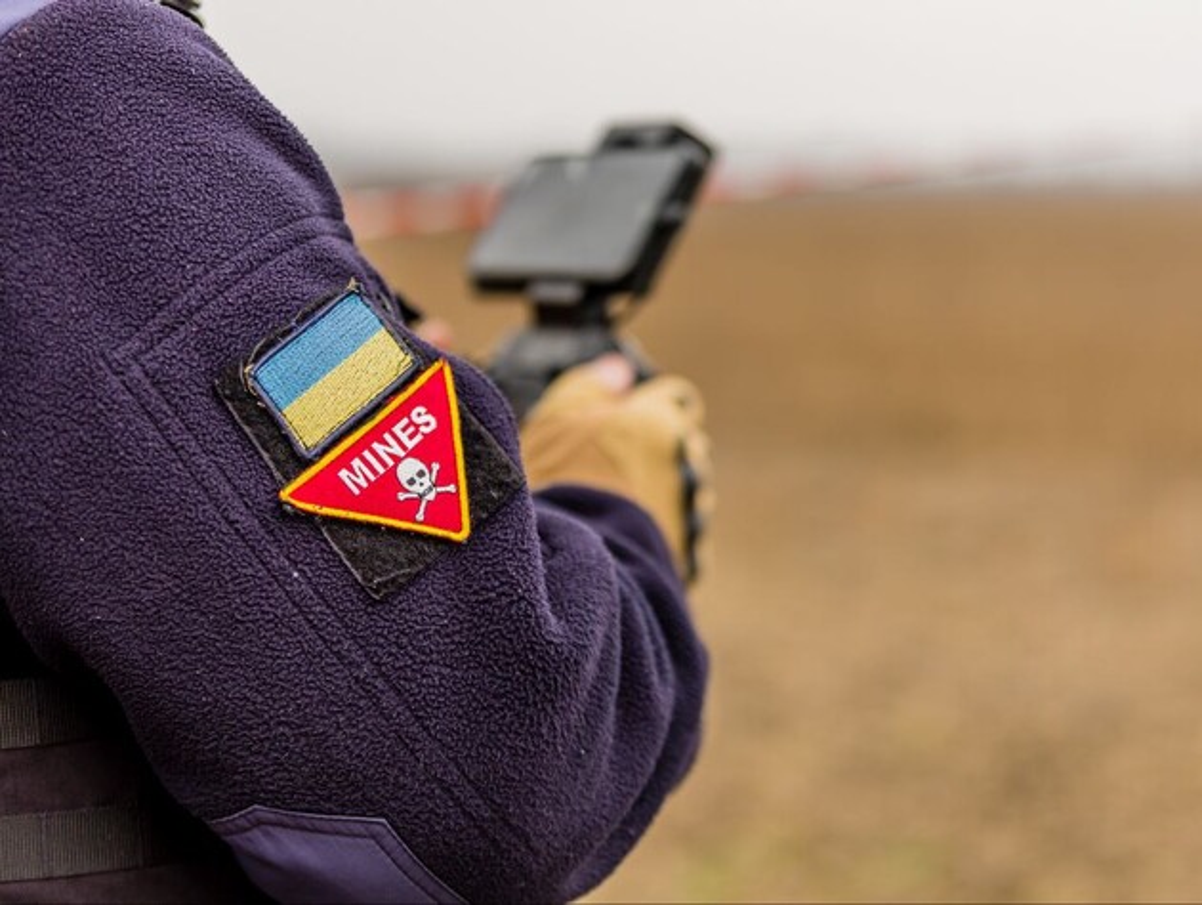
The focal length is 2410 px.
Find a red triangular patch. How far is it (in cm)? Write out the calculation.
Location: (397, 466)
Endpoints: (317, 514), (458, 426)
Size in pixels = √((458 − 317)² + (514 − 426)²) = 166 px
Physical size ≈ 7.0 cm
Depth = focal length × physical size / size in pixels = 2410 × 7.0 / 166 = 101.6 cm
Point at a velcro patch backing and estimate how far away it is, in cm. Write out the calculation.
Location: (441, 510)
Endpoints: (216, 388), (495, 510)
Size in pixels = √((495 − 216)² + (510 − 388)²) = 305 px
Physical size ≈ 12.9 cm
Depth = focal length × physical size / size in pixels = 2410 × 12.9 / 305 = 101.9 cm
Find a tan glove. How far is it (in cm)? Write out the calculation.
Location: (626, 445)
Endpoints: (548, 388), (712, 506)
Size in pixels = √((712 − 548)² + (506 − 388)²) = 202 px
Physical size ≈ 11.1 cm
Depth = focal length × physical size / size in pixels = 2410 × 11.1 / 202 = 132.4 cm
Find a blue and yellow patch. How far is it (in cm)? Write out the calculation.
Location: (331, 371)
Endpoints: (275, 417), (386, 325)
Size in pixels = √((386 − 275)² + (417 − 325)²) = 144 px
Physical size ≈ 6.0 cm
Depth = focal length × physical size / size in pixels = 2410 × 6.0 / 144 = 100.4 cm
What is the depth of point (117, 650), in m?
0.995
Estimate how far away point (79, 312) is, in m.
0.982
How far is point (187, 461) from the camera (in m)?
0.987
